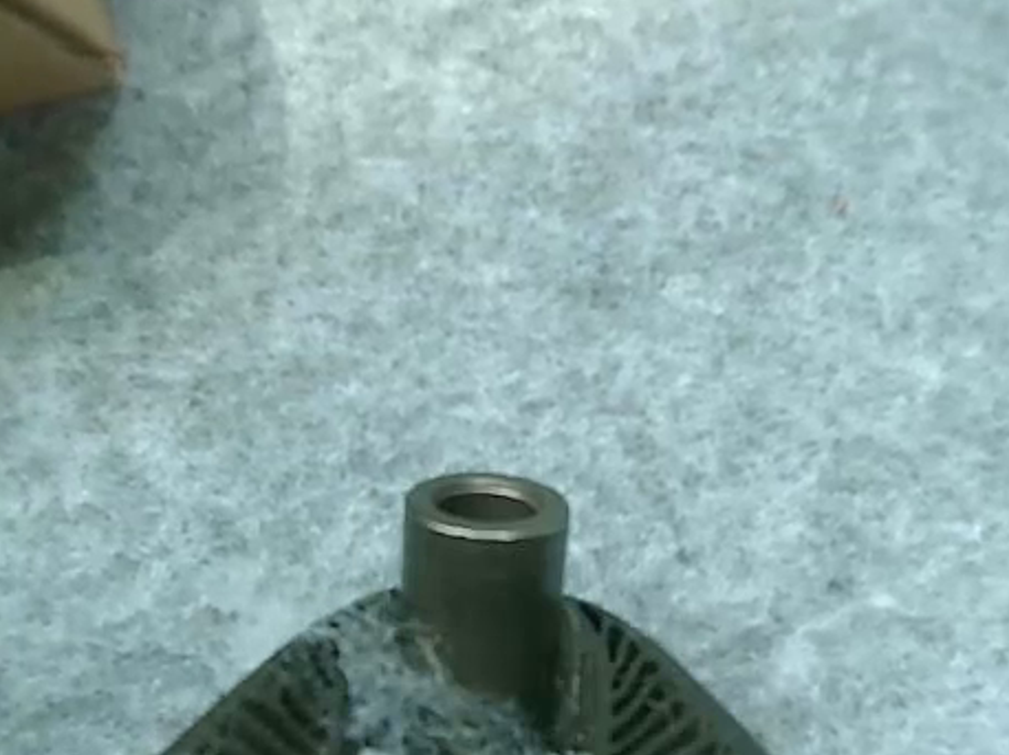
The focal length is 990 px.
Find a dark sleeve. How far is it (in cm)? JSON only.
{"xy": [485, 544], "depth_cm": 10.2}
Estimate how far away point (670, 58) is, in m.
0.14
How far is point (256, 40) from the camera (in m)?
0.14
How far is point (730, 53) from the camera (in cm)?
13.9
